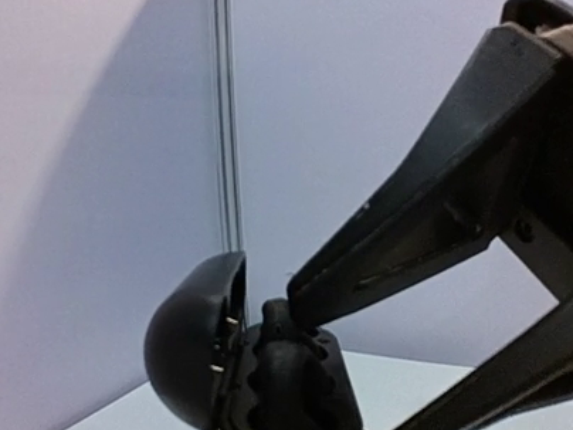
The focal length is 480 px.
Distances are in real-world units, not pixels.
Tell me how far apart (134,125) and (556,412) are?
78.1 centimetres

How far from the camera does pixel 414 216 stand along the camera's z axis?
3.65 inches

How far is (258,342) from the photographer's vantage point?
0.300 feet

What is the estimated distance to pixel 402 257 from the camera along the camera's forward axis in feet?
0.36

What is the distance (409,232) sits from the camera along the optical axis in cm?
9.4

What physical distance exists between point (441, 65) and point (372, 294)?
0.74m

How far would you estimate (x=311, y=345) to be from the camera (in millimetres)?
96

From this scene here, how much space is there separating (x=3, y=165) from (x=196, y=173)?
1.347ft

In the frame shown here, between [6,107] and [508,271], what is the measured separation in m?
0.79

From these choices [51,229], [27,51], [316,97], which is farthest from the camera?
[316,97]

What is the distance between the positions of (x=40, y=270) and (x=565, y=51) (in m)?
0.65

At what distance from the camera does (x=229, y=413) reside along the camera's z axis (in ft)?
0.23

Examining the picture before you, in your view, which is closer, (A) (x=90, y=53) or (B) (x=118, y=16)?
(A) (x=90, y=53)

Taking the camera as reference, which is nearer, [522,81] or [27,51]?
[522,81]

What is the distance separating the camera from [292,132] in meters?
0.90

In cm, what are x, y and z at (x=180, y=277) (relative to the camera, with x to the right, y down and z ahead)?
(-19.5, 11.5, 87.4)

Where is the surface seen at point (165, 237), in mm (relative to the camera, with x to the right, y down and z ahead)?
(-212, 40, 830)

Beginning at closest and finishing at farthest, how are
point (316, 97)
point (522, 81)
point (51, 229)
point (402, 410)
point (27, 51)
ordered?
point (522, 81) < point (27, 51) < point (51, 229) < point (402, 410) < point (316, 97)

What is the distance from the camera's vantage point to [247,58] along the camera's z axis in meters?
0.92

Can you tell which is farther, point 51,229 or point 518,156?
point 51,229

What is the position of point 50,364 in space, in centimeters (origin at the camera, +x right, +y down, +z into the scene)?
(-33.2, 21.2, 60.7)

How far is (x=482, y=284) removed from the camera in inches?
30.63

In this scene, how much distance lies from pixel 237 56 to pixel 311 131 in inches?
8.71
